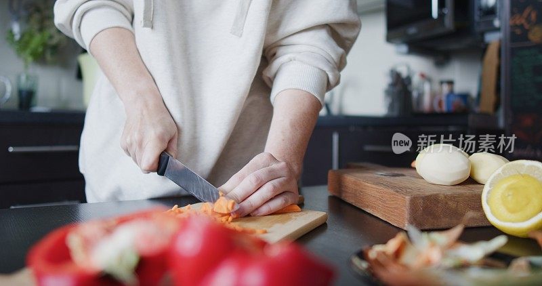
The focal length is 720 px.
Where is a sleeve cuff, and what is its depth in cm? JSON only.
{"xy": [300, 80], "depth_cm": 114.4}
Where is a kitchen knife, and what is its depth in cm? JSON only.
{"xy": [186, 178], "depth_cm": 101.0}
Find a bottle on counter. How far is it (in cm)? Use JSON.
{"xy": [422, 95], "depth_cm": 263.5}
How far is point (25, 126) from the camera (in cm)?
177.2
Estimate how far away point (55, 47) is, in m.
2.32
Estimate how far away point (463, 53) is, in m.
2.58
